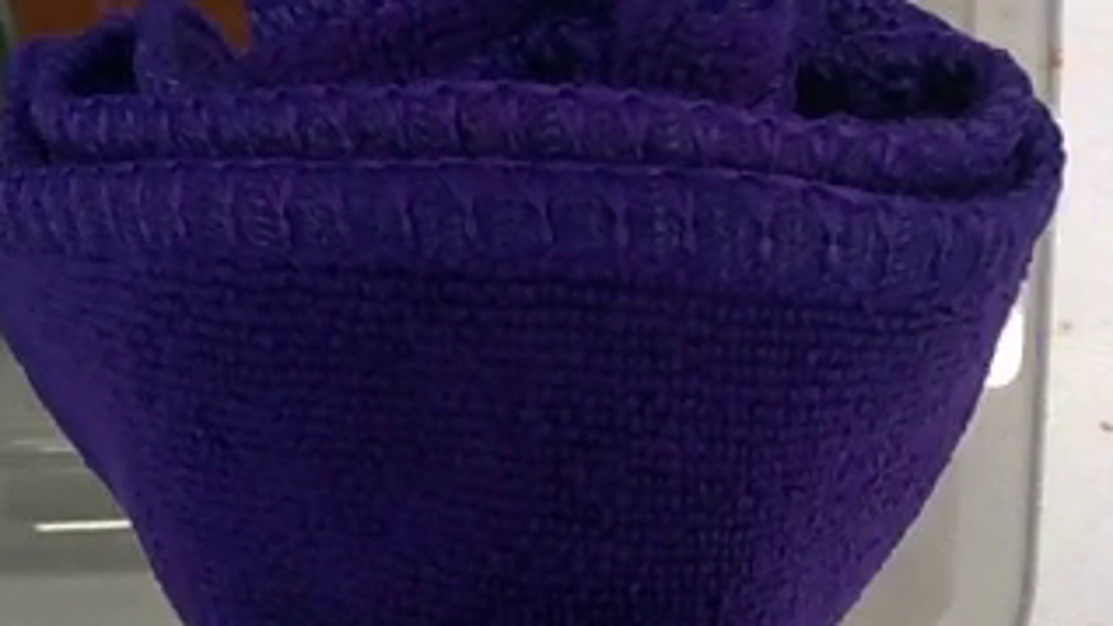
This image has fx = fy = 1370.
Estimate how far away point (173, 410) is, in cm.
8.3
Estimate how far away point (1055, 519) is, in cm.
37.5
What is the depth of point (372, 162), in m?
0.075
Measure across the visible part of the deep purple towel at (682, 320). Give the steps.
Physical size: about 6.3 cm
Edge pixels: (86, 456), (1035, 240)
Size in pixels = sqrt((1035 - 86)^2 + (456 - 240)^2) = 973 px
